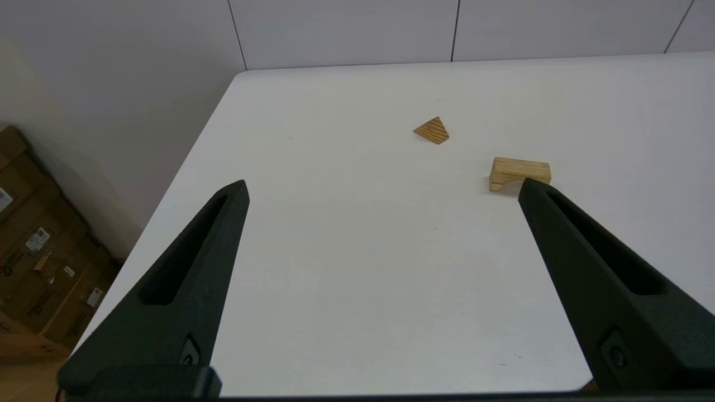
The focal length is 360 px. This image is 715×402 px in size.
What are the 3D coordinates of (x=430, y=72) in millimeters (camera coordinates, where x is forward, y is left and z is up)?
(663, -126, 245)

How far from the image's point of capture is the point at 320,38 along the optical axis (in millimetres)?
669

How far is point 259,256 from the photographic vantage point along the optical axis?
0.363 m

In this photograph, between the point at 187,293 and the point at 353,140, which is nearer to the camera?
the point at 187,293

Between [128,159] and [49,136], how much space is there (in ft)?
0.719

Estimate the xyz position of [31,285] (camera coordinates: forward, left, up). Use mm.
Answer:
(933, 865, -210)

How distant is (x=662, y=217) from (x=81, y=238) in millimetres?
1391

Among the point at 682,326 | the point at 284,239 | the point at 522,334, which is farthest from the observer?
the point at 284,239

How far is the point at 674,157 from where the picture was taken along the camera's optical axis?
0.456 meters

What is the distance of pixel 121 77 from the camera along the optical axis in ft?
2.360

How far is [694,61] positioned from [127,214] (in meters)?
1.426

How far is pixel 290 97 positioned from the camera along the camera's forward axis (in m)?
0.613

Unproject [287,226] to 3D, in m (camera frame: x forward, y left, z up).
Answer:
(0.392, 0.082, -0.023)

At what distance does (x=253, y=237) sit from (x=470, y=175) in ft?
0.870

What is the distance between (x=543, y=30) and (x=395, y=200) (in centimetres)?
49.8

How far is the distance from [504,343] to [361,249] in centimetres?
15.4

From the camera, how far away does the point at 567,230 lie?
0.097m

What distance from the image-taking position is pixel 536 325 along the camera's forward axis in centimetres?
29.8

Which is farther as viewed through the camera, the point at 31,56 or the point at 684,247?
the point at 31,56

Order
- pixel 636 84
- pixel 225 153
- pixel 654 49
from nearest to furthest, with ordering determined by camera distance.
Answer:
1. pixel 225 153
2. pixel 636 84
3. pixel 654 49

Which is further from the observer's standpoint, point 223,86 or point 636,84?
point 223,86

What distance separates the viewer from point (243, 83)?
0.661m

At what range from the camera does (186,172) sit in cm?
47.1
